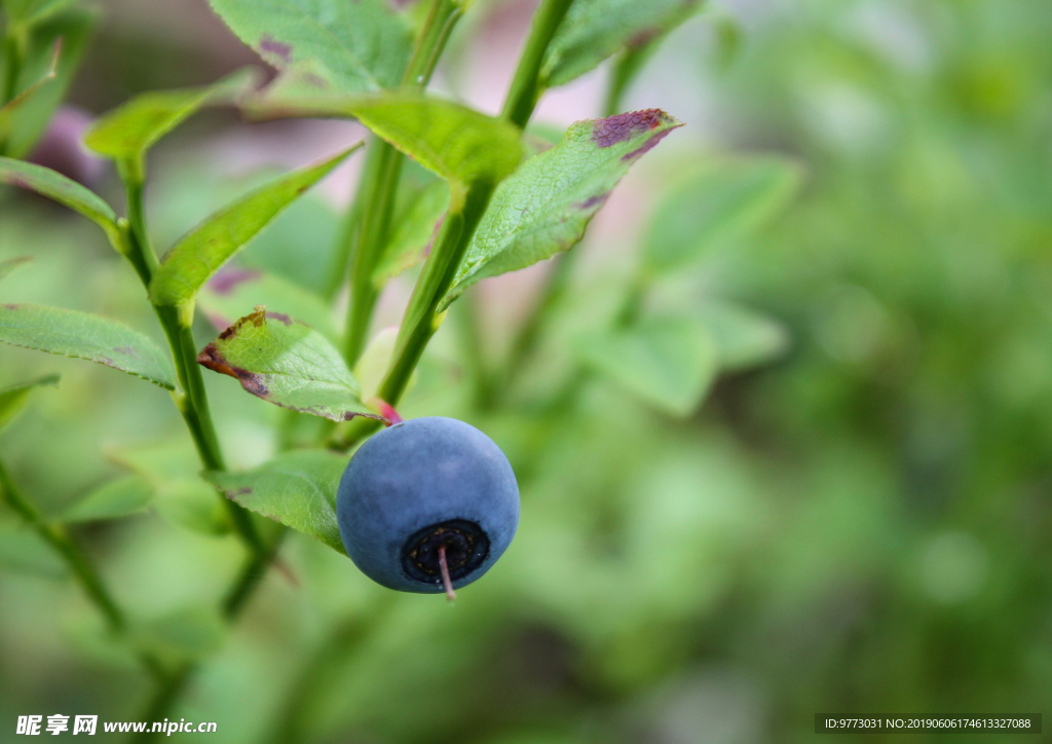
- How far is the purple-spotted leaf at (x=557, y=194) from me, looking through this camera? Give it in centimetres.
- 5.0 cm.
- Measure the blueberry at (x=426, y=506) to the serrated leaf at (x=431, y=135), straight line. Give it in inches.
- 0.6 in.
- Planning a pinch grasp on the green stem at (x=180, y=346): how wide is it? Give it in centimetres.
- 0.1 cm.
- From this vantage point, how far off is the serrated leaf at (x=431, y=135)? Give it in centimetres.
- 4.5 cm.
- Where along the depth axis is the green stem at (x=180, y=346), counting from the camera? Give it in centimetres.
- 5.3 cm.
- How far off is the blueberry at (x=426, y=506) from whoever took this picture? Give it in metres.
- 0.050 m.
